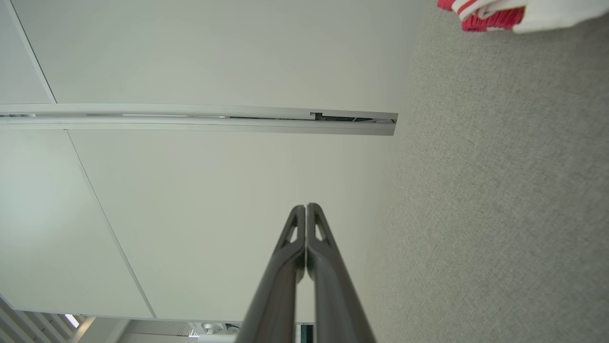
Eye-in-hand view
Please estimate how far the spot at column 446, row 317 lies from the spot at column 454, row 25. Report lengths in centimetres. 26.5
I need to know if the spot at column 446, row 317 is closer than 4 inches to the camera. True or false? False.
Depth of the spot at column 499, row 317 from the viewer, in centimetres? 14.9
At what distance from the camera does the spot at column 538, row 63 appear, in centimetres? 13.0
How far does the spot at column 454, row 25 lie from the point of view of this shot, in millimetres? 212
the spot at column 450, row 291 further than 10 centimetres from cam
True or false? True.
